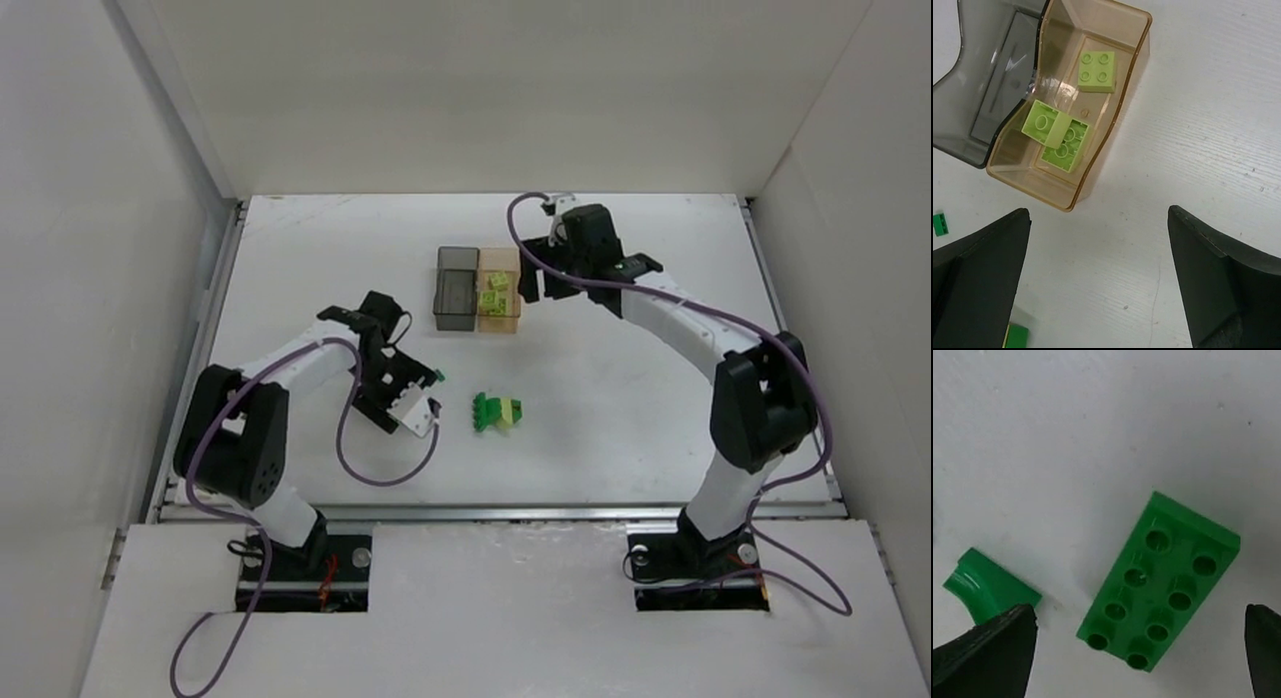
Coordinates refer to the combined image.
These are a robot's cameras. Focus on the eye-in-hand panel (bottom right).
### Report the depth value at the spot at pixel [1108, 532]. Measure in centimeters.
~16 cm

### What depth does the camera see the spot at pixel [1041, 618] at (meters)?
~0.19 m

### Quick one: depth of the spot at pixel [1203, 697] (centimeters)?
~18 cm

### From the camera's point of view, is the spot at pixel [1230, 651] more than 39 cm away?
No

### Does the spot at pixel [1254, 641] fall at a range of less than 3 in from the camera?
No

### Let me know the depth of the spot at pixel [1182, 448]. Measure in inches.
~6 in

